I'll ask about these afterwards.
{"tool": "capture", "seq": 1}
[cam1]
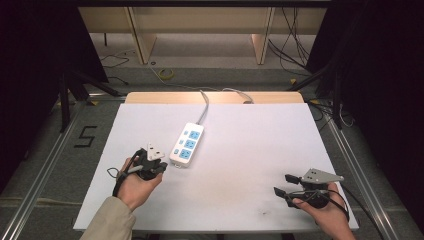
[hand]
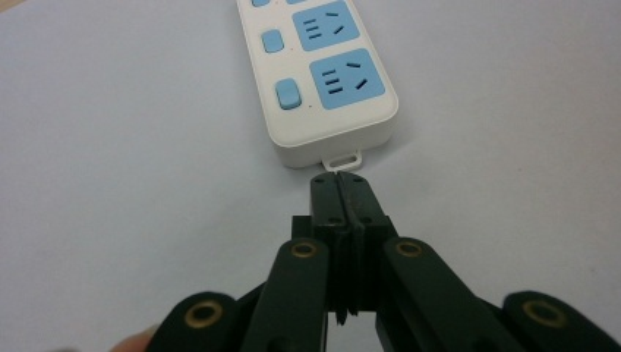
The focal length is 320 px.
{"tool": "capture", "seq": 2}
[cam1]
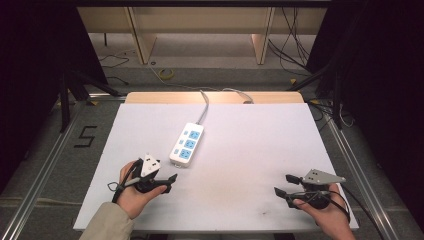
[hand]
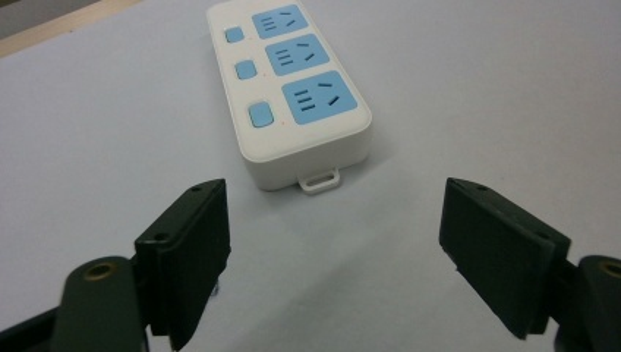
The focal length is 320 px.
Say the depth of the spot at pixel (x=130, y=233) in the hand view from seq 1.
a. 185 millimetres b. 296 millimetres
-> a
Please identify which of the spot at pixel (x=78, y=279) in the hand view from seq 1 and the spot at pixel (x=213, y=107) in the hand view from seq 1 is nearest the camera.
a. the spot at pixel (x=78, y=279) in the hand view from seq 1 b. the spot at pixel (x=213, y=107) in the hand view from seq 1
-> a
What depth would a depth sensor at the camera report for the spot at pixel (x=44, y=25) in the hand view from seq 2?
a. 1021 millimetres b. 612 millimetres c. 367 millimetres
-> c
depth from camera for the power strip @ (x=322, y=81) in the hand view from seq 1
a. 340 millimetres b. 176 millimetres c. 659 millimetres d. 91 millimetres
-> b
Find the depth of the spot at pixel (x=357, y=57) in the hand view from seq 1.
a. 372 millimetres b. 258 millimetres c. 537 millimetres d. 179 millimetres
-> d
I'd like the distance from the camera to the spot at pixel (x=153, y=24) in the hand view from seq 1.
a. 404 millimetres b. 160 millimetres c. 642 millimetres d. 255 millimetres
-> d
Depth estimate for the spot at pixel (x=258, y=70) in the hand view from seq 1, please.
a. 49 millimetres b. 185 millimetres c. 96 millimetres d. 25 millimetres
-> b
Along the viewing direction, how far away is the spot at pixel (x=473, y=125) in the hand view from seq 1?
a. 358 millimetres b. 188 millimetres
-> b
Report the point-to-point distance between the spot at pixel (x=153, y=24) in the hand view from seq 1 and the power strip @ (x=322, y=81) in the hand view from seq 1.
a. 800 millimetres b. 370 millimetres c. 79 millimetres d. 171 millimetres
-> d
